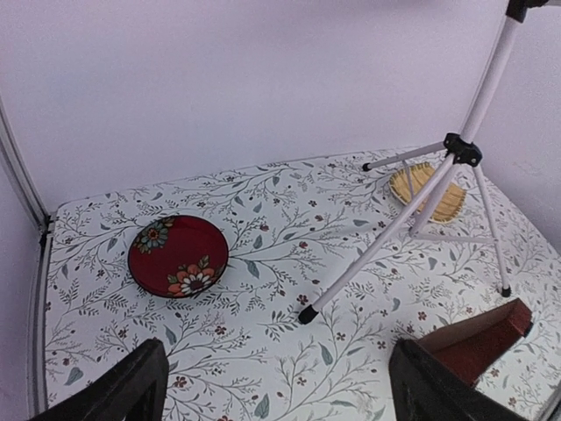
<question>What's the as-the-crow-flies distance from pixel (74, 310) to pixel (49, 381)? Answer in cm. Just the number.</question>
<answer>12</answer>
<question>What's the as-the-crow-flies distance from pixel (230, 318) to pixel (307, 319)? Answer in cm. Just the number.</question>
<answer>11</answer>
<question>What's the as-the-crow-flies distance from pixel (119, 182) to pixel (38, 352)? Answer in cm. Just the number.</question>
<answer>35</answer>
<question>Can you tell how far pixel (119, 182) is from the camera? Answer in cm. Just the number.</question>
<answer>53</answer>
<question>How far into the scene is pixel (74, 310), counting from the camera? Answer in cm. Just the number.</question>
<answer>36</answer>
